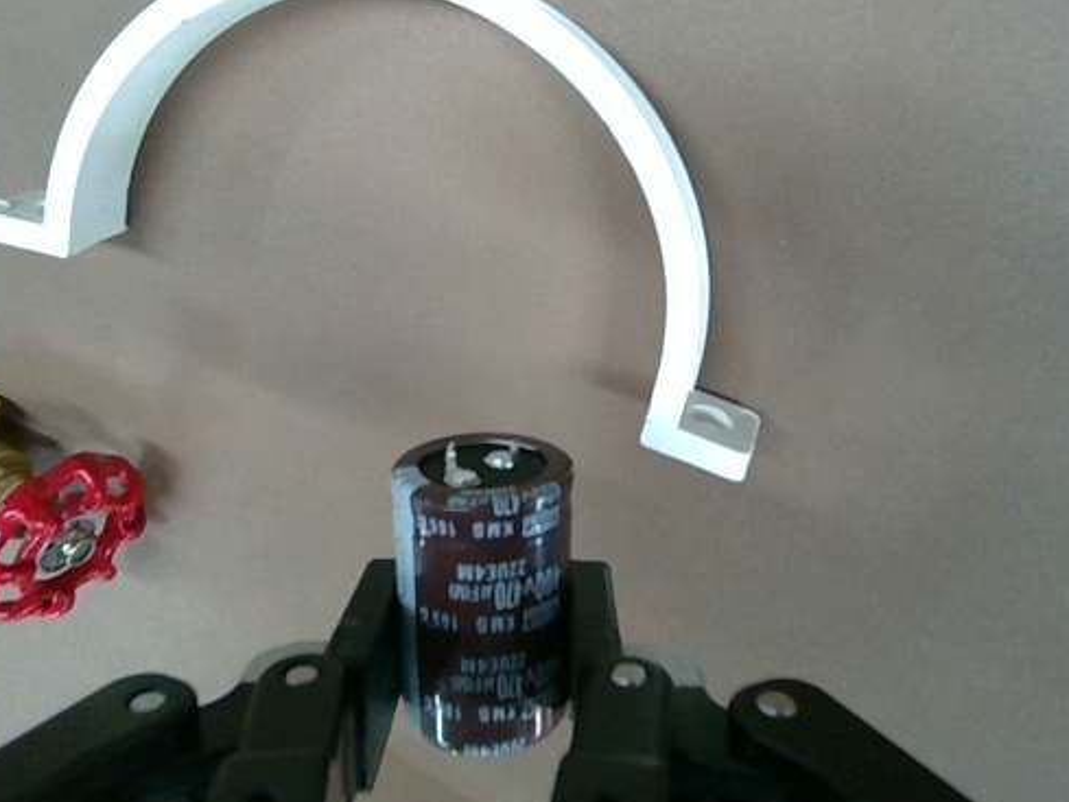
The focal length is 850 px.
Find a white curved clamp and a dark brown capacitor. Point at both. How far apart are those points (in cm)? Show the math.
White curved clamp: pixel (698, 429), depth ≈ 19.5 cm
Dark brown capacitor: pixel (479, 497), depth ≈ 13.1 cm
Gap in the image plane ≈ 4.6 cm
Depth gap = 19.5 − 13.1 = 6.4 cm
Total distance = √(gap in the image plane² + depth gap²) = √(4.6² + 6.4²) = 7.9 cm
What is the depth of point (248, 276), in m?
0.227
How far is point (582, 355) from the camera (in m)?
0.216
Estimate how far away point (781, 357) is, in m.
0.207
